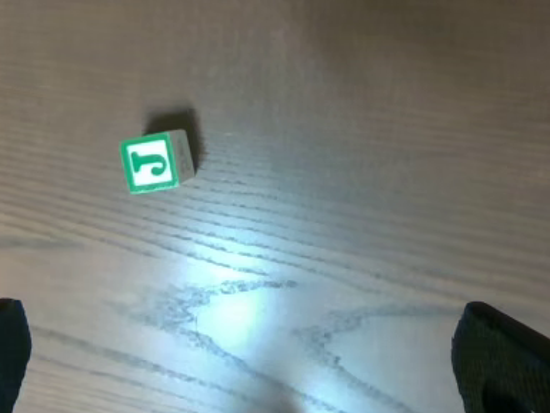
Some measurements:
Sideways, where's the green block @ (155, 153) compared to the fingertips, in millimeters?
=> 42 millimeters to the left
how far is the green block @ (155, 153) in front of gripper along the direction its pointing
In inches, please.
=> 6.0 inches
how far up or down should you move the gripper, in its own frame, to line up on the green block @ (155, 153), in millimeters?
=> 32 millimeters down
